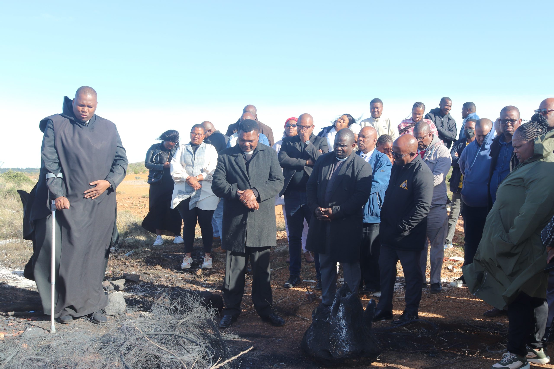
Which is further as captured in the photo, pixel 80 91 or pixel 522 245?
pixel 80 91

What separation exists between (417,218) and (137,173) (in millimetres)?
35736

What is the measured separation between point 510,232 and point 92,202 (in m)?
4.37

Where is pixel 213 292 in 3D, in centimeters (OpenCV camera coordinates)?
(-95, 162, 609)

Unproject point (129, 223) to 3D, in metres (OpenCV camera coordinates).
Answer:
(-3.75, 0.98, 10.36)

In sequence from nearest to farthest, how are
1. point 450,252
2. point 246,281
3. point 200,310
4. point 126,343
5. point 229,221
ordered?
point 126,343 < point 200,310 < point 229,221 < point 246,281 < point 450,252

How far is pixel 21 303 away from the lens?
523 cm

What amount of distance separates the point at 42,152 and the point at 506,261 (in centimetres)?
488

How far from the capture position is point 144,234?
31.6ft

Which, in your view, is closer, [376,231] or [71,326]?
[71,326]

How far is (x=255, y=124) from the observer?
16.5ft

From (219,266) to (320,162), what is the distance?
10.6 feet

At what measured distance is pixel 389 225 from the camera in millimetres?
4781

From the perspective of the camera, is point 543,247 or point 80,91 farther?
point 80,91

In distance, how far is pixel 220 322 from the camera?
15.3 feet

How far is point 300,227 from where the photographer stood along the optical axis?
641 cm

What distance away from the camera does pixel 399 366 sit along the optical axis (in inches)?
143

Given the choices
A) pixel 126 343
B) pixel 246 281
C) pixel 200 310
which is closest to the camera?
pixel 126 343

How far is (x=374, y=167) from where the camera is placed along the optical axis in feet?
18.8

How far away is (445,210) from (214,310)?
11.2ft

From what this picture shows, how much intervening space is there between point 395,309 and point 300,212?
1979 millimetres

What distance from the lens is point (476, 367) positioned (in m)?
3.58

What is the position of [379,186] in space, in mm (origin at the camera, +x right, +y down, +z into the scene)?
(1404, 32, 5566)
